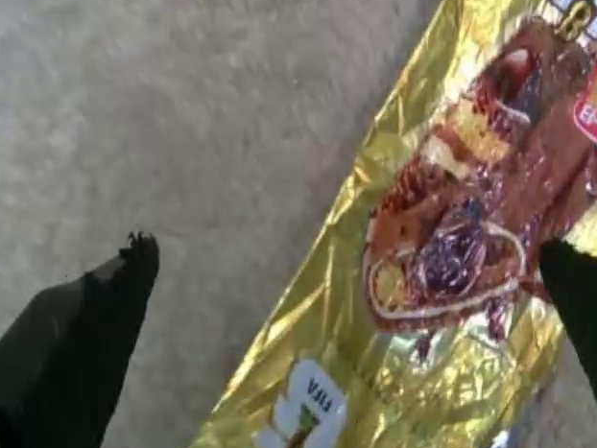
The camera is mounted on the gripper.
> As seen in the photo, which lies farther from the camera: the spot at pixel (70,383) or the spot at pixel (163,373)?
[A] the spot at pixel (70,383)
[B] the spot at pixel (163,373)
B
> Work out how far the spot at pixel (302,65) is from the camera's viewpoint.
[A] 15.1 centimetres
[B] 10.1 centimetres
A
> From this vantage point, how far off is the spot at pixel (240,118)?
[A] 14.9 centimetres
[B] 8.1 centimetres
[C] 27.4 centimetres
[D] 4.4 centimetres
A
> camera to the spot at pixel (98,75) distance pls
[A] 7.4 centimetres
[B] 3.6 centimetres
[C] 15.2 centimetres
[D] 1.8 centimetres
C
